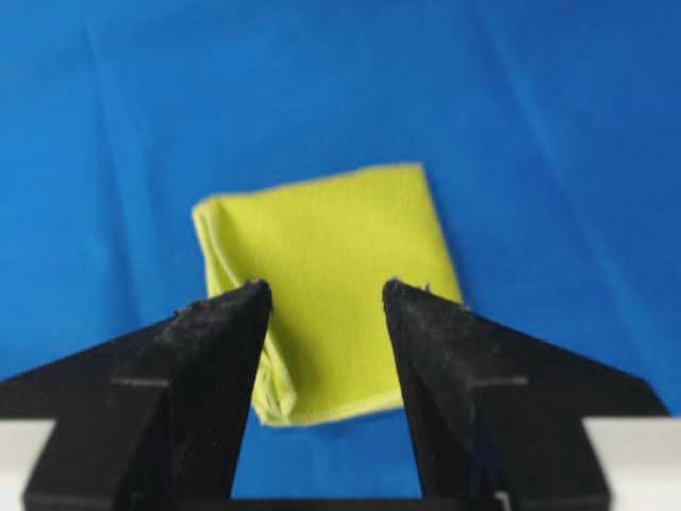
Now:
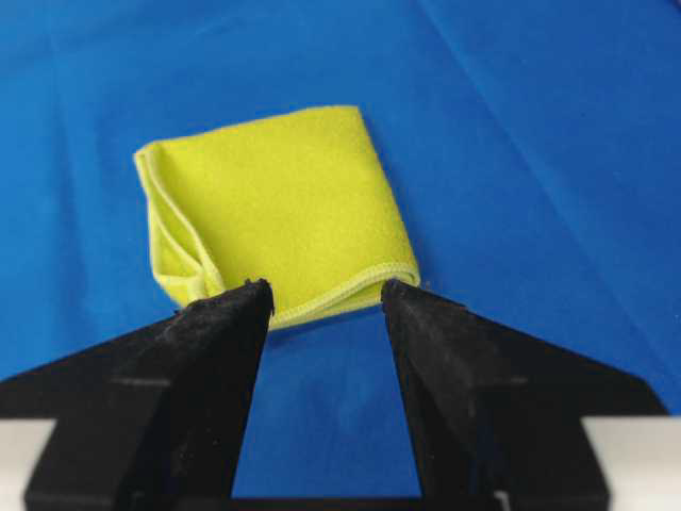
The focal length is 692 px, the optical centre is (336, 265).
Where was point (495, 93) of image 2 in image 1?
[562, 163]
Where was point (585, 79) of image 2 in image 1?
[655, 155]
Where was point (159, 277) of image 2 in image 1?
hidden
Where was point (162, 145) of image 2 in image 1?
[221, 200]
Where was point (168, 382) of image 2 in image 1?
on the gripper
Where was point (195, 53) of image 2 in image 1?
[249, 80]
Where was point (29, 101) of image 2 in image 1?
[75, 122]
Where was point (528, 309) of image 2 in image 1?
hidden
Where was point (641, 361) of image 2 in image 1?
out of view
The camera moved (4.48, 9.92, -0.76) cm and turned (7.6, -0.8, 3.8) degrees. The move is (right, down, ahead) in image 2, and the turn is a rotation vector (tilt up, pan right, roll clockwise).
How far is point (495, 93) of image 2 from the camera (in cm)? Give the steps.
Same point in image 1: (562, 163)
Lens distortion: small
Corrected for the turn = (562, 163) rotated by (-7.6, 0.8, -3.8) degrees = (566, 240)
Disparity in y = 240 − 93 = 147 px
Pixels from centre = 240 − 265 = -25 px
Depth = (focal length × move down − pixels from centre × move ahead) / disparity = (692 × 9.92 − (-25) × (-0.76)) / 147 = (6864.64 − 19) / 147 = 6845.64 / 147 = 46.6 cm
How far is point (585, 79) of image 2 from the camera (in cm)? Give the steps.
Same point in image 1: (655, 155)
Lens distortion: small
Corrected for the turn = (655, 155) rotated by (-7.6, 0.8, -3.8) degrees = (657, 226)
Disparity in y = 226 − 79 = 147 px
Pixels from centre = 226 − 265 = -39 px
Depth = (focal length × move down − pixels from centre × move ahead) / disparity = (692 × 9.92 − (-39) × (-0.76)) / 147 = (6864.64 − 29.64) / 147 = 6835 / 147 = 46.5 cm
